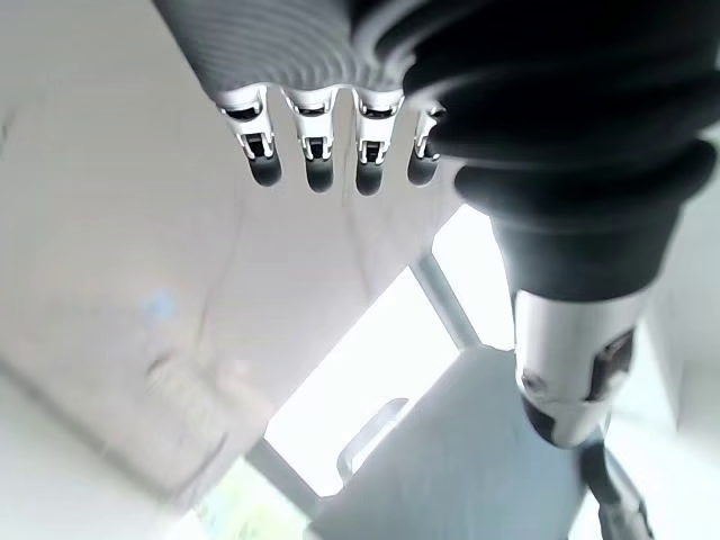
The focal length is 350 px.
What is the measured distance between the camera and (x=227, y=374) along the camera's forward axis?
2.410ft

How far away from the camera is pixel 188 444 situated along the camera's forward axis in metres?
0.739

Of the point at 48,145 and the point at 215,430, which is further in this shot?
the point at 215,430

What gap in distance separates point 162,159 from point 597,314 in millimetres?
678

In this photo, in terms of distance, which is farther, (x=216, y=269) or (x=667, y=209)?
(x=216, y=269)

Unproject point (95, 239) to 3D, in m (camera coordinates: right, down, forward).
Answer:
(-0.445, -0.084, 0.572)

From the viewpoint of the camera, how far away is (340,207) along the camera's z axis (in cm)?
75.1

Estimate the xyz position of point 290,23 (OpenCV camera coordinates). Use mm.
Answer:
(-15, -54, 70)

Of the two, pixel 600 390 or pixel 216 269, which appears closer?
pixel 600 390

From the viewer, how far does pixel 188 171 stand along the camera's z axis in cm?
60.5

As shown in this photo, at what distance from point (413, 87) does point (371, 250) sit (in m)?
0.748

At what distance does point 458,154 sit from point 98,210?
2.226 ft

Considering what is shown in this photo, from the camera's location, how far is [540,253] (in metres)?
0.074

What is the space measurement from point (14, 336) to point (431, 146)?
75.8 cm

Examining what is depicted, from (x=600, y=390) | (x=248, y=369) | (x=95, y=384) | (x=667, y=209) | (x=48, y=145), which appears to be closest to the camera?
(x=667, y=209)

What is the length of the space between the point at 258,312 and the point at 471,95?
719 mm

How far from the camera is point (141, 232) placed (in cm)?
59.8

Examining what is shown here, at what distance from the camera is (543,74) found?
0.165ft

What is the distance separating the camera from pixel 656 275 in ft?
0.264

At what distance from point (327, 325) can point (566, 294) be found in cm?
75.3

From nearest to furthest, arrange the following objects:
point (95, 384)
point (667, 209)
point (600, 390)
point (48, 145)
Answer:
point (667, 209), point (600, 390), point (48, 145), point (95, 384)

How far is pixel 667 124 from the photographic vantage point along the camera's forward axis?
50 mm

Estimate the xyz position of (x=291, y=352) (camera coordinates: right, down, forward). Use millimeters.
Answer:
(-169, 142, 789)
